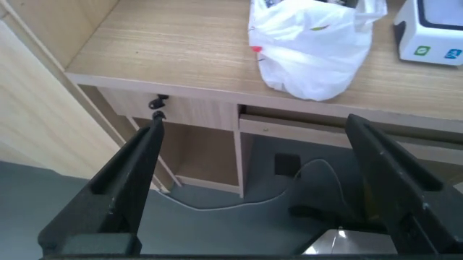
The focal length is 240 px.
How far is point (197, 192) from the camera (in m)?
1.029
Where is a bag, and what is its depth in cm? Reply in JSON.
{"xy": [311, 35], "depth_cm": 28.8}
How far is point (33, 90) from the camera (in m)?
0.481
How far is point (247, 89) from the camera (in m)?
0.388
